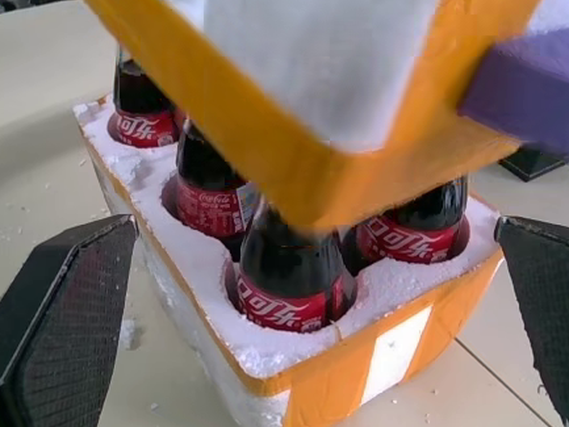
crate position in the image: [377, 373]
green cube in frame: 0
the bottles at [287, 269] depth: 8.9in
